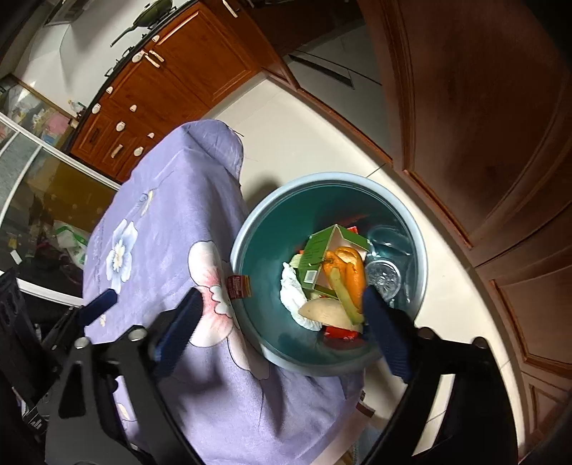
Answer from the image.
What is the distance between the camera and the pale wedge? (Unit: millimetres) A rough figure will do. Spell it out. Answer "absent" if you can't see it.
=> Two hundred seventy-six millimetres
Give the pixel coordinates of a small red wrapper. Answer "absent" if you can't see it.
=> (x=238, y=286)
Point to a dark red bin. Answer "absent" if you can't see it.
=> absent
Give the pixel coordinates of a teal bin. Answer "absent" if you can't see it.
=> (x=257, y=286)
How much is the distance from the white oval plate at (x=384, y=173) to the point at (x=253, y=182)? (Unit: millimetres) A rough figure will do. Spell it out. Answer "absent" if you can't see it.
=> absent
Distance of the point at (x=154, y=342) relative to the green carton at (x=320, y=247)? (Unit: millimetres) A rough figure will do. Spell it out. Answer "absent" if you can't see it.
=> Two hundred sixty-nine millimetres
